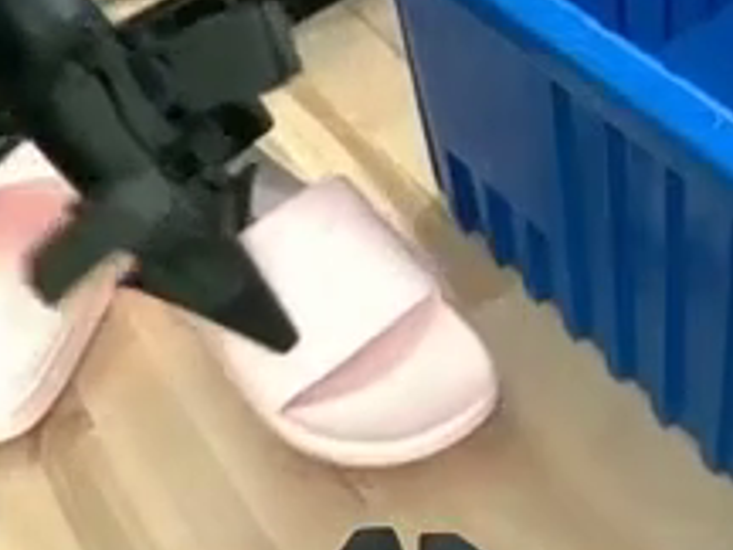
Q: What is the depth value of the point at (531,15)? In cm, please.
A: 37.4 cm
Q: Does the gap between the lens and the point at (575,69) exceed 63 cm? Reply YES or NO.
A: NO
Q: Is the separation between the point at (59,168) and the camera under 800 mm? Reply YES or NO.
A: YES
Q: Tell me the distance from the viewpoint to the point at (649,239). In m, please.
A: 0.407 m
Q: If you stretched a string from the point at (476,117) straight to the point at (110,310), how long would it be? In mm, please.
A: 246 mm
